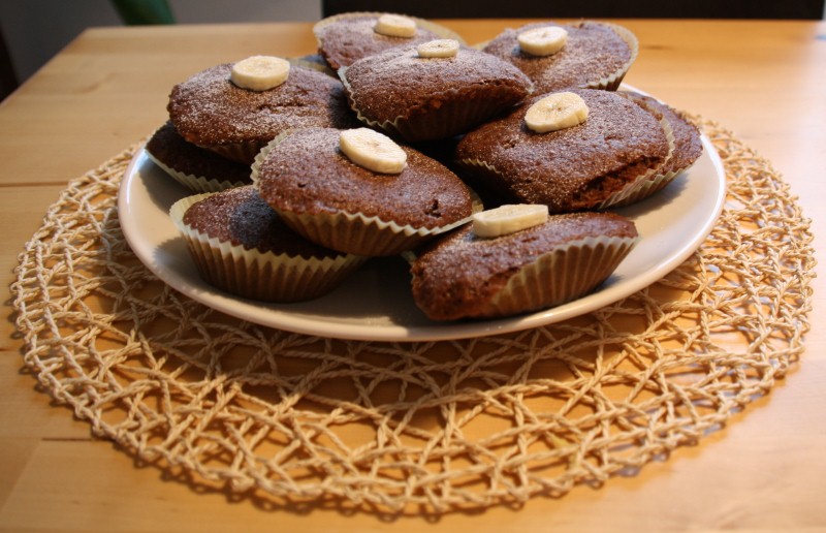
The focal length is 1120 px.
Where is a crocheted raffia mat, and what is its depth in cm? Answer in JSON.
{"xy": [415, 392], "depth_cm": 43.3}
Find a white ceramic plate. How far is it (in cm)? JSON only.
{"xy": [390, 277], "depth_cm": 47.6}
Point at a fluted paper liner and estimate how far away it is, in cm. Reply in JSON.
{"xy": [354, 224], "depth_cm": 44.3}
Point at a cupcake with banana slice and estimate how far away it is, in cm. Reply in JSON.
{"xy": [518, 261], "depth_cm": 41.9}
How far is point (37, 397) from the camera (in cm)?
44.0
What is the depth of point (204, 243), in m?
0.451
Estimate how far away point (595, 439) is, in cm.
40.8
